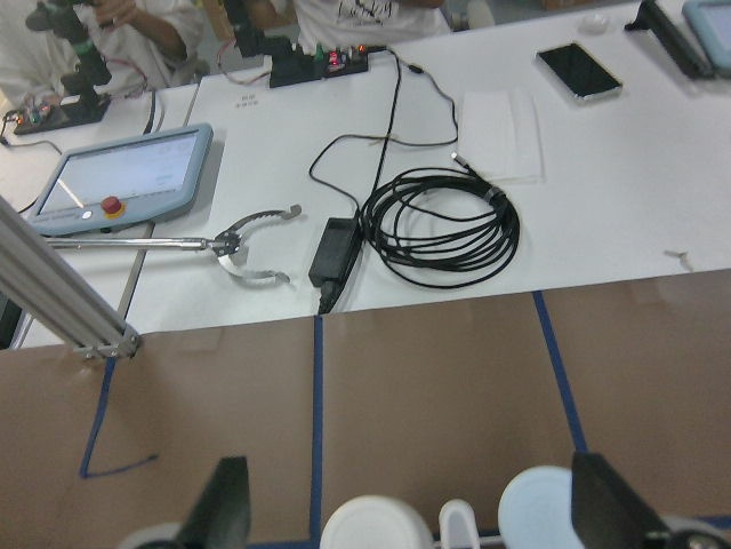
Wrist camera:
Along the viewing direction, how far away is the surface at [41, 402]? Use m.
0.591 m
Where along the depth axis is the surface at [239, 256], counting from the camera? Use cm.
77.8 cm
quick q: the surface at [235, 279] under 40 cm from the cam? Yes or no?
no
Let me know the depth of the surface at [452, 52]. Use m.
1.010 m
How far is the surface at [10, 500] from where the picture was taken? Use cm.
52.6 cm
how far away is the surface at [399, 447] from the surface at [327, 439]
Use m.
0.070 m
